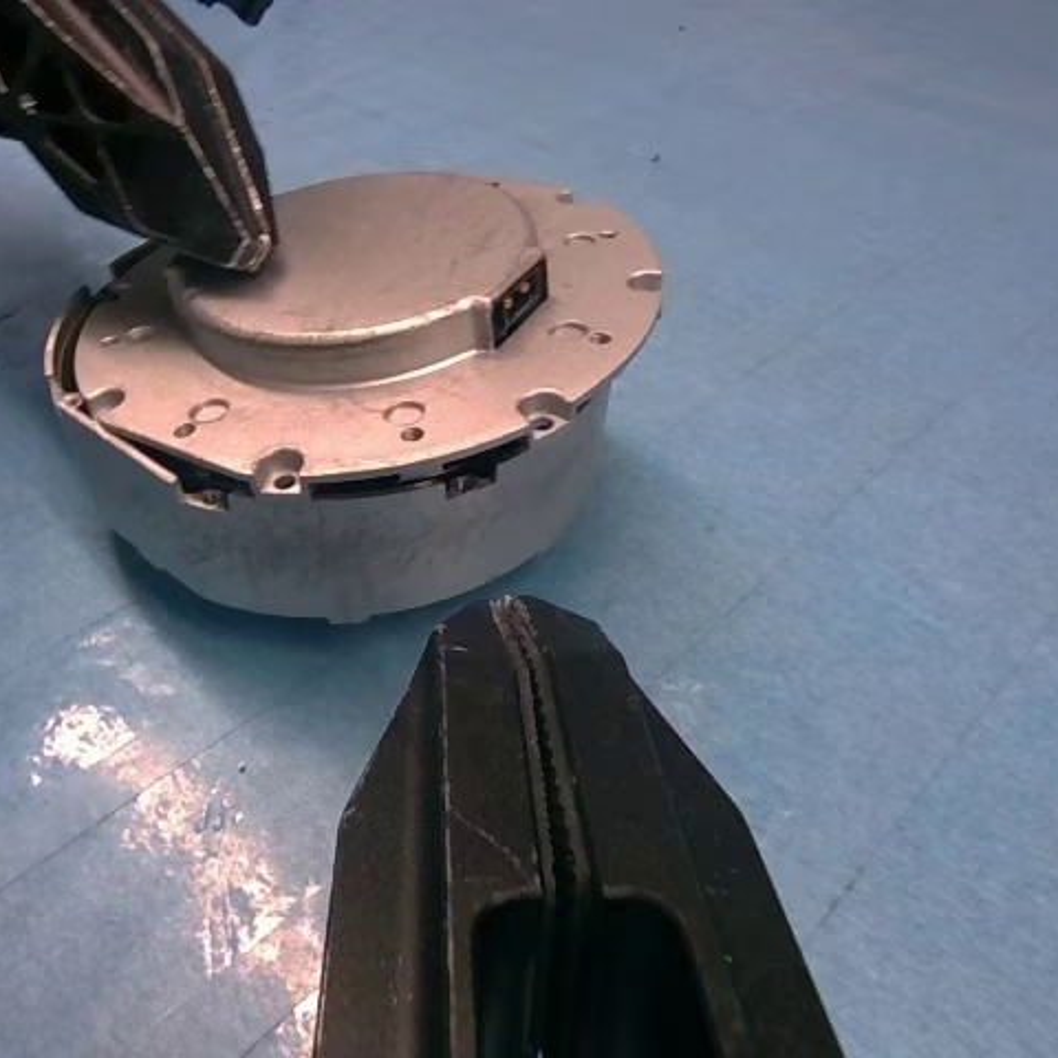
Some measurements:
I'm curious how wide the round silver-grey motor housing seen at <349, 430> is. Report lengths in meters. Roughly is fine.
0.10 meters
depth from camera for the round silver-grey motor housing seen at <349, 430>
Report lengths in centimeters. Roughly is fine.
13 centimeters
